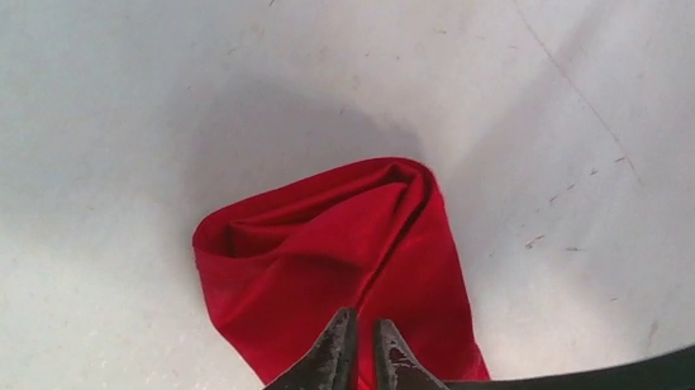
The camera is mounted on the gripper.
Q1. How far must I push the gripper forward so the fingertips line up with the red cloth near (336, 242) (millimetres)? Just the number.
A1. 26

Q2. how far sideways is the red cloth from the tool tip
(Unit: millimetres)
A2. left: 8

